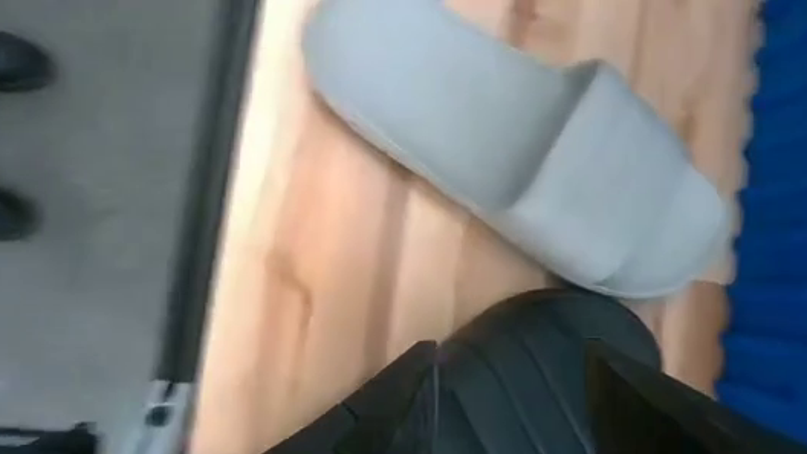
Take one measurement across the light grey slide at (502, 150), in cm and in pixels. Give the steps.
Real size ≈ 9.2 cm
Edge pixels: (463, 205), (560, 69)
Apparent size = √((560 − 463)² + (205 − 69)²) = 167 px
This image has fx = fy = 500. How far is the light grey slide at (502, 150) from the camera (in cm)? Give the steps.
Distance from the camera = focal length × real size ÷ apparent size = 500 × 9.2 ÷ 167 = 27.5 cm
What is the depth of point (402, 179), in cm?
28.2
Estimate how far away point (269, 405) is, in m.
0.268
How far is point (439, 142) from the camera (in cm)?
26.4
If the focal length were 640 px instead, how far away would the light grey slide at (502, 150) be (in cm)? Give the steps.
Distance from the camera = focal length × real size ÷ apparent size = 640 × 9.2 ÷ 167 = 35.3 cm
